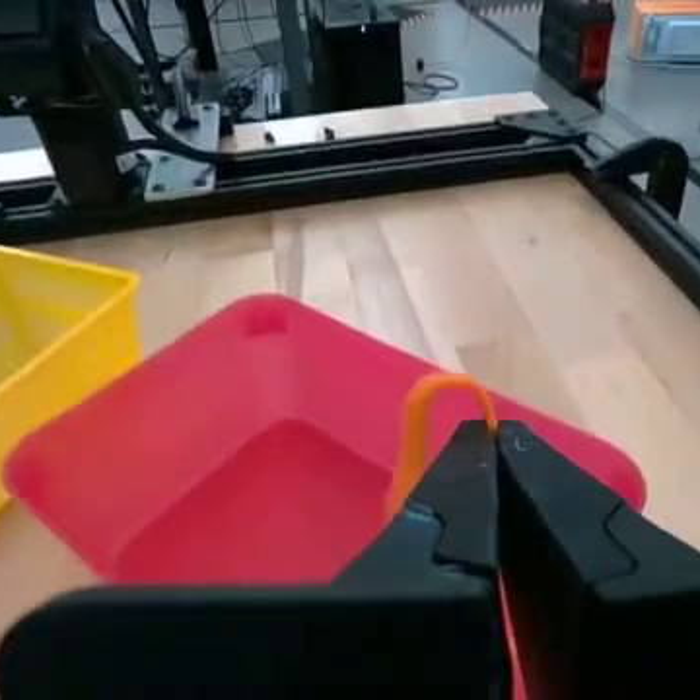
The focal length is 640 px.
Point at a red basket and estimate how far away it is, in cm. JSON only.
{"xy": [205, 477], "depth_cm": 28.4}
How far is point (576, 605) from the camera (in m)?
0.06
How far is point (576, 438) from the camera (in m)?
0.21
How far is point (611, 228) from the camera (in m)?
0.44
